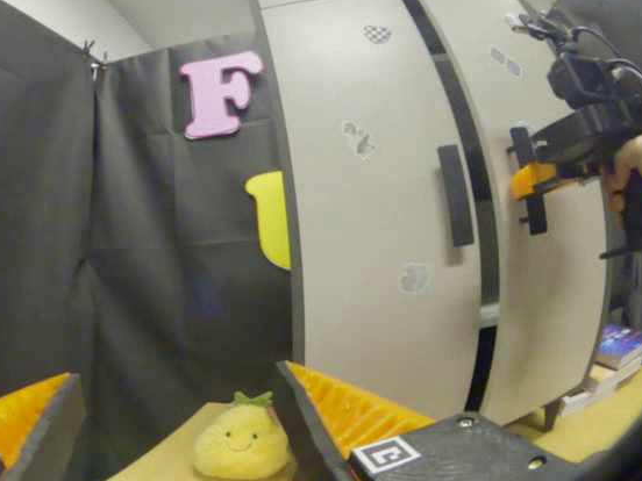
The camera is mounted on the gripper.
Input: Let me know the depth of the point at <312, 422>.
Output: The depth is 11.4cm.
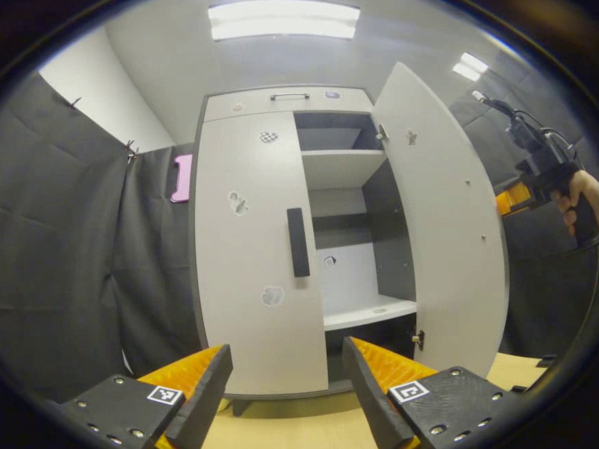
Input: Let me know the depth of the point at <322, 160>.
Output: The depth is 58.1cm.
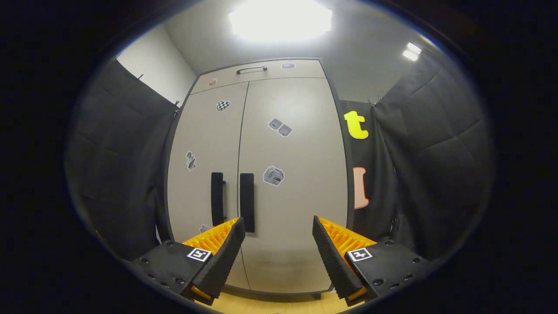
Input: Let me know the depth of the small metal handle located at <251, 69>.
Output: The depth is 42.3cm.
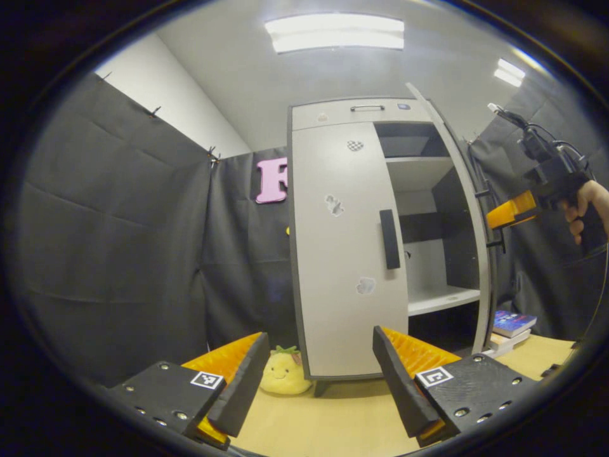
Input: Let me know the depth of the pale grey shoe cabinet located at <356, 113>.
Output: The depth is 54.0cm.
